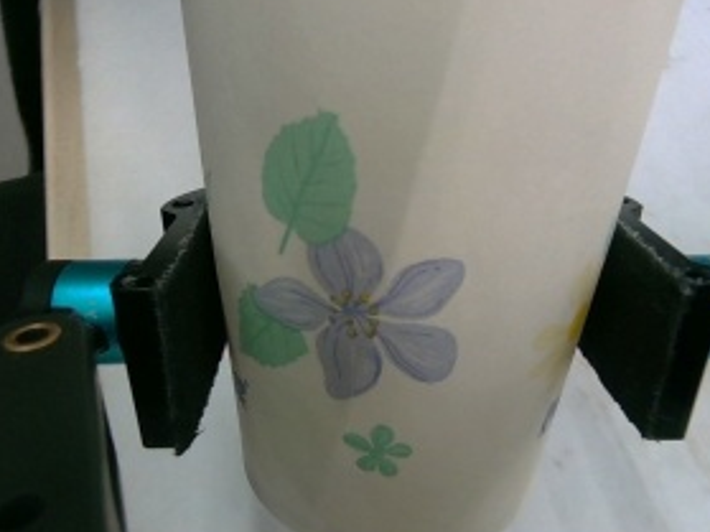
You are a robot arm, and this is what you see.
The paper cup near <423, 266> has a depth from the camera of 2.7 in.
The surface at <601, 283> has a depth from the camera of 3.6 in.
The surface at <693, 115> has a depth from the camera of 9.5 in.
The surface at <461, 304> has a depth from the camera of 2.8 in.
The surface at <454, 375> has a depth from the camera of 3.0 in.
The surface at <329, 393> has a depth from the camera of 3.2 in.
